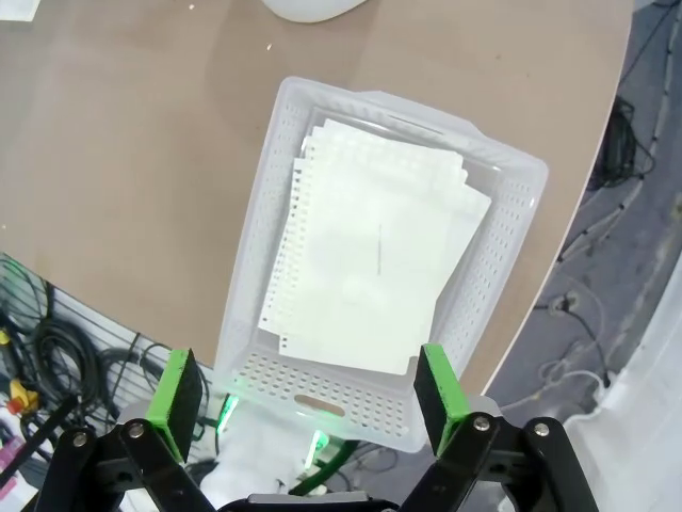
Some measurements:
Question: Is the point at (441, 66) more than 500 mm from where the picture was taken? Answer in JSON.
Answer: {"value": false}

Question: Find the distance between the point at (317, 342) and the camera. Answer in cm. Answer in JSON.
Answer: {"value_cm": 40.4}

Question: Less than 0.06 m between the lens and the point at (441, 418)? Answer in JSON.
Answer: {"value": false}

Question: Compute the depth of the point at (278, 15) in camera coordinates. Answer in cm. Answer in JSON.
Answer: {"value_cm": 31.8}

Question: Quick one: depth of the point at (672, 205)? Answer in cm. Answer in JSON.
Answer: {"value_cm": 107.0}

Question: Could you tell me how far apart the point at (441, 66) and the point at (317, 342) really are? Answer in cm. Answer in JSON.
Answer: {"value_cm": 30.2}

